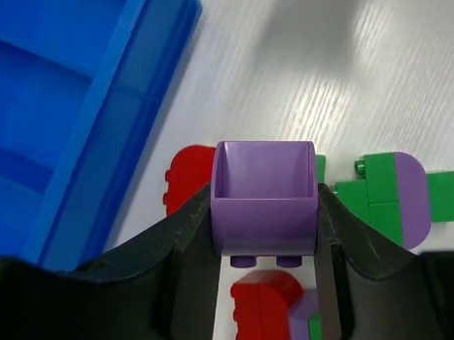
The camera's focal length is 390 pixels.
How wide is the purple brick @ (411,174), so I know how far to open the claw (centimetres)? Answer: 1.8 cm
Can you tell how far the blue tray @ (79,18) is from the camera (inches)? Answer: 12.2 in
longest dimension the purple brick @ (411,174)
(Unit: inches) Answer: 2.2 in
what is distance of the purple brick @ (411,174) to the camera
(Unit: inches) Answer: 9.8 in
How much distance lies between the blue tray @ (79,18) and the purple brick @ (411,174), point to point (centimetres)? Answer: 28.1 cm
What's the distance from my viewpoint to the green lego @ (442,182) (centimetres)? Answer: 24.8 cm
